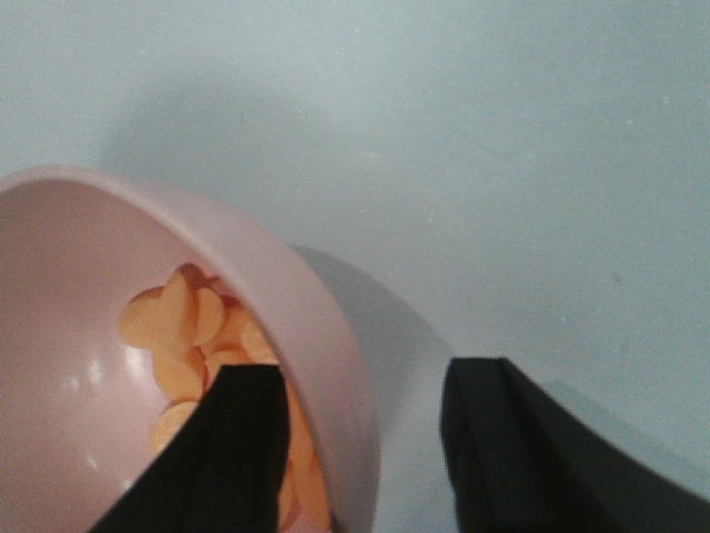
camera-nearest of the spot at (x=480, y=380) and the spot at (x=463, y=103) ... the spot at (x=480, y=380)
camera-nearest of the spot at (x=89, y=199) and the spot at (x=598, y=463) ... the spot at (x=598, y=463)
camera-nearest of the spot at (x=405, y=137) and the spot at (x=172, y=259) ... the spot at (x=405, y=137)
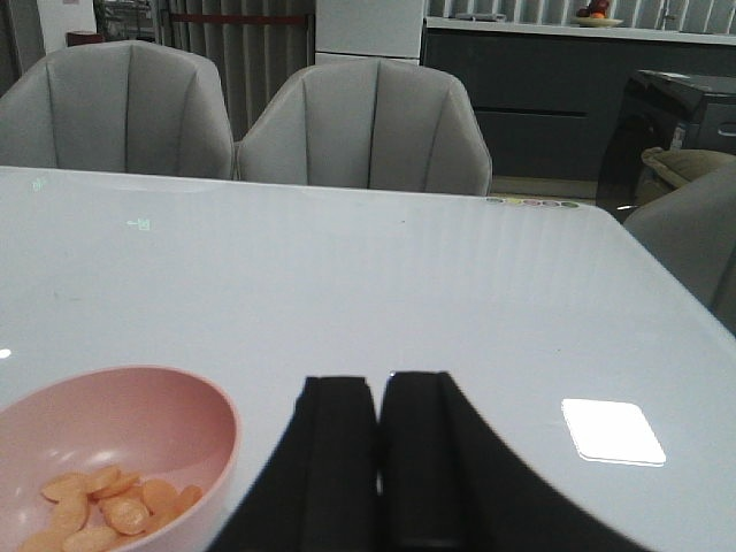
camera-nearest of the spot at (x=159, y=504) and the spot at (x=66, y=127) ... the spot at (x=159, y=504)
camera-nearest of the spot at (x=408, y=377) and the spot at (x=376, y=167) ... the spot at (x=408, y=377)
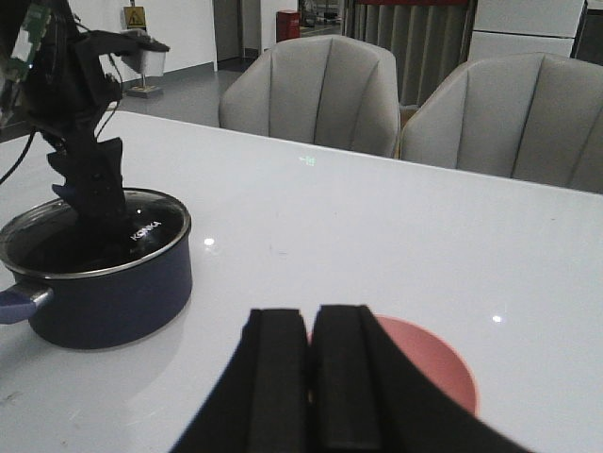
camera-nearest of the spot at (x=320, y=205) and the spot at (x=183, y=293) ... the spot at (x=183, y=293)
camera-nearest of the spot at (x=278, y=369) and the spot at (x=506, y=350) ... the spot at (x=278, y=369)
